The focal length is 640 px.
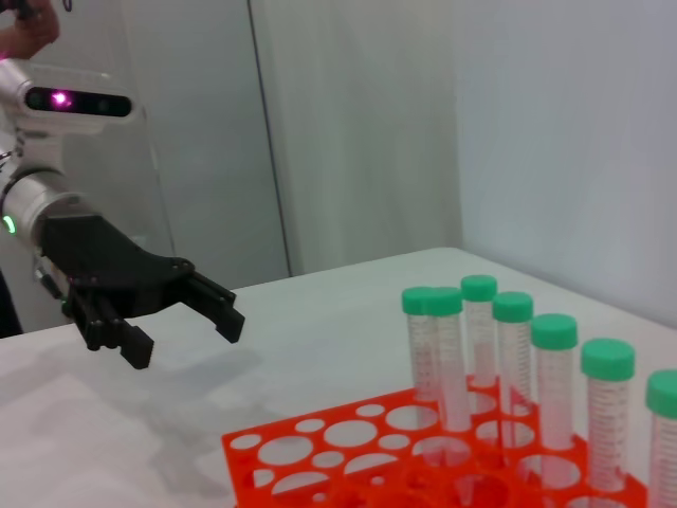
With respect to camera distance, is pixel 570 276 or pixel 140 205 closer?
pixel 570 276

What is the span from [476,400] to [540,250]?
447 mm

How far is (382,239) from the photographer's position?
49.92 inches

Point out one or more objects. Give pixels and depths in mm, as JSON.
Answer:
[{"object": "rack", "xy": [318, 456], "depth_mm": 324}]

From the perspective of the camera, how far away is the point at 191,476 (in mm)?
429

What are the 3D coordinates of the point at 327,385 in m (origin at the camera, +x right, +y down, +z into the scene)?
(-0.015, 0.109, 0.538)

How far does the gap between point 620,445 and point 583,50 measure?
18.14 inches

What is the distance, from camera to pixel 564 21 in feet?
2.144

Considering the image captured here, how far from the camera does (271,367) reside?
581mm

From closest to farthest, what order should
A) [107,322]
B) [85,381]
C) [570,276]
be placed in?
1. [107,322]
2. [85,381]
3. [570,276]

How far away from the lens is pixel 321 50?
1.366m

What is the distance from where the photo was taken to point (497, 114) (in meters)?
0.792

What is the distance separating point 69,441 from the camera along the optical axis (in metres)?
0.484

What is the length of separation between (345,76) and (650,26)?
78.1cm

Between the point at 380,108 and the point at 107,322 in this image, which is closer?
the point at 107,322

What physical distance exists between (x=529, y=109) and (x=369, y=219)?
604 mm

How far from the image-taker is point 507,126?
0.782 meters

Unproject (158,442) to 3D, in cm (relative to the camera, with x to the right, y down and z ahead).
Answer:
(-13.7, 13.7, 47.2)
